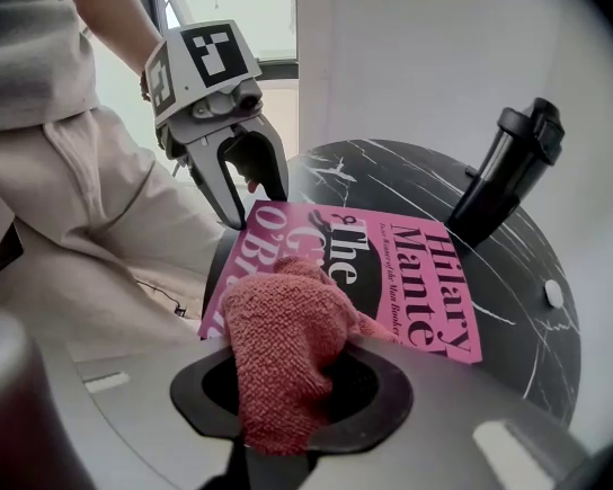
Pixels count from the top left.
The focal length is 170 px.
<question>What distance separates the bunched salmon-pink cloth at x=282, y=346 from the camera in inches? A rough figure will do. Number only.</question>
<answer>2</answer>
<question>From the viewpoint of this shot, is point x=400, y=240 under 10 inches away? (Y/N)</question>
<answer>Y.</answer>
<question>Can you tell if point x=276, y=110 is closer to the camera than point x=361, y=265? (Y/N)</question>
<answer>N.</answer>
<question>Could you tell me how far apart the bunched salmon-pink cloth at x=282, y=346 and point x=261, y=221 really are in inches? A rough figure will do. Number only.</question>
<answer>6</answer>
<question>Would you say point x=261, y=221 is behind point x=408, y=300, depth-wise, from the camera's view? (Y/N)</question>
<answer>Y.</answer>
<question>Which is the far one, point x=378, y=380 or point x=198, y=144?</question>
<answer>point x=198, y=144</answer>
